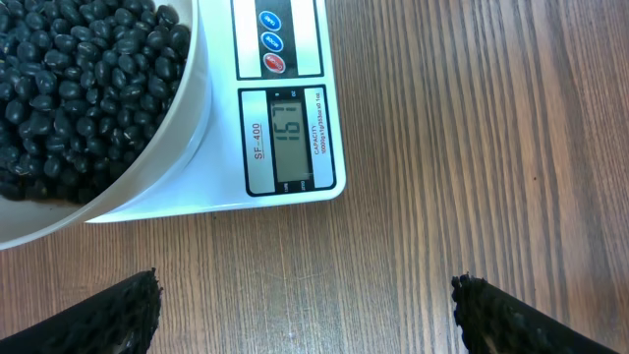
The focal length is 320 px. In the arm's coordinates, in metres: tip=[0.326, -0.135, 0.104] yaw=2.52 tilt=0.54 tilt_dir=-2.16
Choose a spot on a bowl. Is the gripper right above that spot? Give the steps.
Bowl: pixel (31, 219)
Where the gripper would land: (317, 242)
Error right in the image ≈ -0.135 m
Error up in the image ≈ 0.017 m
Image right, in the arm's axes = (cos(yaw), sin(yaw)) = (cos(2.52), sin(2.52)) = (-0.813, 0.582)
Image up, in the arm's axes = (-sin(yaw), cos(yaw)) = (-0.582, -0.813)
Move = error right × image right + error up × image up = -0.135 × (-0.813, 0.582) + 0.017 × (-0.582, -0.813) = (0.100, -0.092) m
Target = tip + move = (0.326, -0.135) + (0.100, -0.092) = (0.426, -0.227) m
Distance to move = √(0.100² + (-0.092)²) = 0.136 m
Lined up (within 0.02 m)? 0.136 ≥ 0.02, so no
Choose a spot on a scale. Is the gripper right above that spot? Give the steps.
Scale: pixel (267, 162)
Where the gripper would land: (317, 242)
Error right in the image ≈ -0.030 m
Error up in the image ≈ 0.051 m
Image right, in the arm's axes = (cos(yaw), sin(yaw)) = (cos(2.52), sin(2.52)) = (-0.813, 0.582)
Image up, in the arm's axes = (-sin(yaw), cos(yaw)) = (-0.582, -0.813)
Move = error right × image right + error up × image up = -0.030 × (-0.813, 0.582) + 0.051 × (-0.582, -0.813) = (-0.005, -0.059) m
Target = tip + move = (0.326, -0.135) + (-0.005, -0.059) = (0.321, -0.194) m
Distance to move = √((-0.005)² + (-0.059)²) = 0.059 m
Lined up (within 0.02 m)? 0.059 ≥ 0.02, so no
